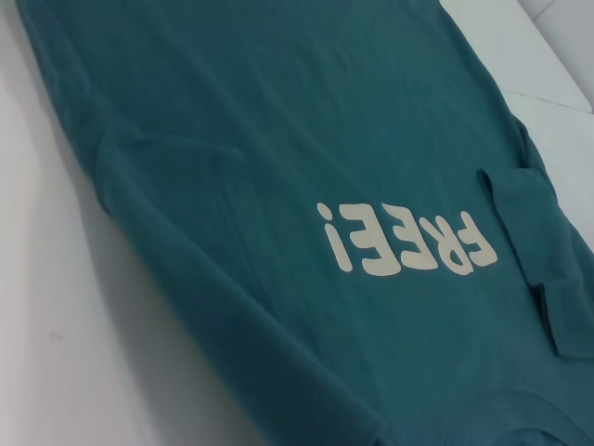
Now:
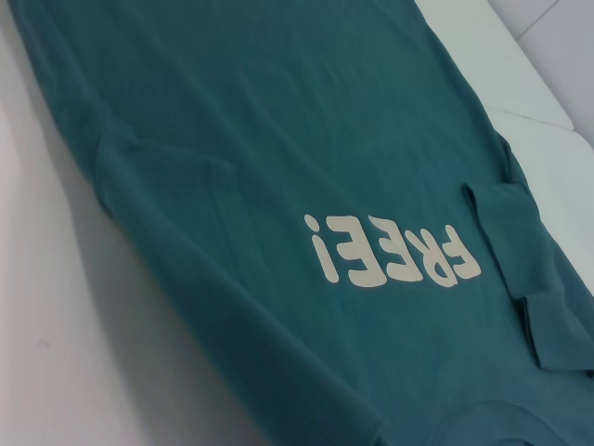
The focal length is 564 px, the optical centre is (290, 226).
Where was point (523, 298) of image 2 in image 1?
[541, 285]
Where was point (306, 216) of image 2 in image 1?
[319, 205]
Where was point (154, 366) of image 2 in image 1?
[167, 357]
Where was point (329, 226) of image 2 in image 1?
[342, 214]
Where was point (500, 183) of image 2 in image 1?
[517, 168]
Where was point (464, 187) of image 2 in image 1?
[480, 172]
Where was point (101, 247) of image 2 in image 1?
[112, 238]
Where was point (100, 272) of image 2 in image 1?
[112, 263]
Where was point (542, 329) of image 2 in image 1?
[560, 316]
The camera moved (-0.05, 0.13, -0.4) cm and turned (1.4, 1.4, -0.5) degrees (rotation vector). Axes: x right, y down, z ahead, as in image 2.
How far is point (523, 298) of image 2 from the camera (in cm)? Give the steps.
In image 1: (541, 285)
Lens distortion: small
Without the rotation = (541, 285) rotated by (-1.4, -1.4, 0.5) degrees = (525, 300)
Disparity in x = 525 - 523 = 2 px, too small to triangulate
Depth by eye ~ 45.8 cm
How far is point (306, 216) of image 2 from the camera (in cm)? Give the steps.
In image 1: (319, 205)
Lens distortion: small
Without the rotation = (319, 205) rotated by (-1.4, -1.4, 0.5) degrees = (305, 219)
Disparity in y = 219 - 216 = 3 px, too small to triangulate
Depth by eye ~ 35.8 cm
